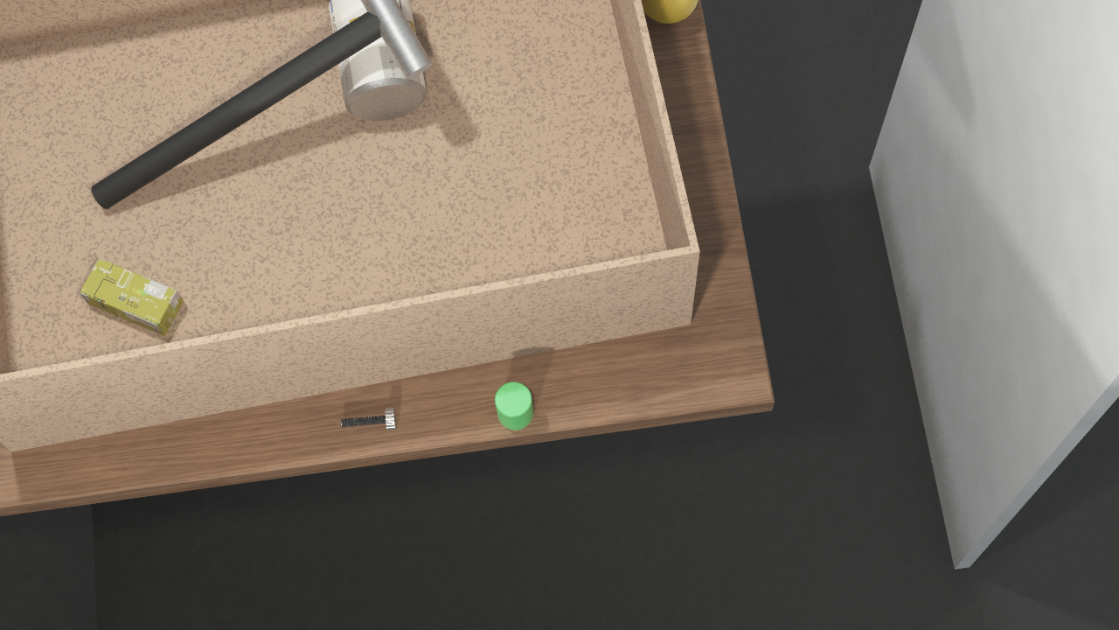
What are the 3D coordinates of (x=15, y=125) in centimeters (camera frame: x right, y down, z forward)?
(-50.2, -17.5, 167.7)

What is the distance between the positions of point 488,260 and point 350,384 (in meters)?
0.17

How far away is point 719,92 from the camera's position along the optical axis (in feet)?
8.54

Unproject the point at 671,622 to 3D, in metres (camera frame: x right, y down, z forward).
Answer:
(0.145, 0.396, 2.345)

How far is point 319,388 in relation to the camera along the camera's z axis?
5.146 ft

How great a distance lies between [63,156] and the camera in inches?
65.56

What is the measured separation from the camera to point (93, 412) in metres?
1.52

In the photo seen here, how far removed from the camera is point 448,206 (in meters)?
1.64

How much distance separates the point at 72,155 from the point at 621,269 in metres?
0.56

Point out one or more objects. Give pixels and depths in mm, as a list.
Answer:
- box (131, 297): 1585 mm
- bolt (373, 420): 1561 mm

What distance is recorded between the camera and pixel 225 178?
5.424 ft

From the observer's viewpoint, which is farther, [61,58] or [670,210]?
[61,58]

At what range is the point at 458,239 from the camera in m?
1.63

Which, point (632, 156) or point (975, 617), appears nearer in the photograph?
point (632, 156)

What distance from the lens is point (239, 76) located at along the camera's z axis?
5.541 feet

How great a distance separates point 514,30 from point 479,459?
33.97 inches

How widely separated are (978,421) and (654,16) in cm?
72.7

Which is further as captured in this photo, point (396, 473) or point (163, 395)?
point (396, 473)
